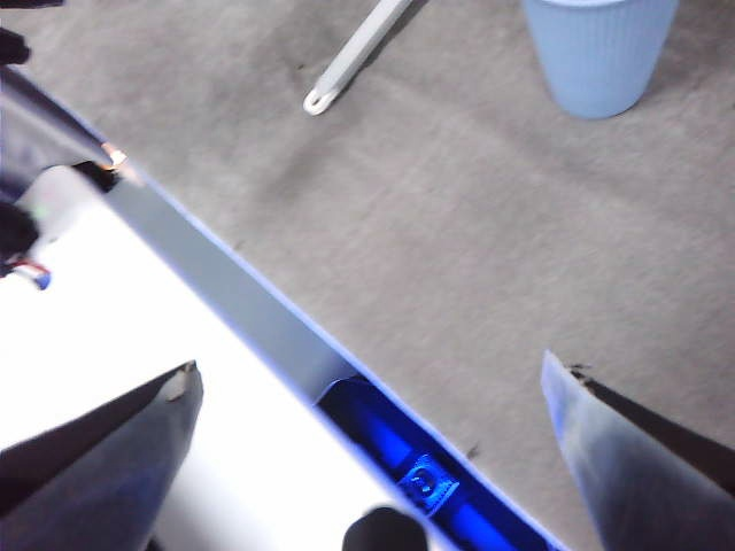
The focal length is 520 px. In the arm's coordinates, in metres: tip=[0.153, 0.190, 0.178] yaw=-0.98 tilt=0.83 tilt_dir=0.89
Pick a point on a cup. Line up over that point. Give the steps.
Cup: at (597, 52)
Where the gripper would land: (470, 441)
Offset right in the image ≈ 0.084 m
Offset up in the image ≈ 0.172 m
Image right, in the arm's axes = (cos(yaw), sin(yaw)) = (cos(-0.98), sin(-0.98)) = (0.557, -0.830)
Image up, in the arm's axes = (-sin(yaw), cos(yaw)) = (0.830, 0.557)
Move = offset right × image right + offset up × image up = 0.084 × (0.557, -0.830) + 0.172 × (0.830, 0.557) = (0.190, 0.026) m
New position = tip + move = (0.153, 0.190) + (0.190, 0.026) = (0.343, 0.216) m
Distance to move = √(0.190² + 0.026²) = 0.192 m
Lined up to begin with (within 0.02 m)? 0.192 ≥ 0.02, so no
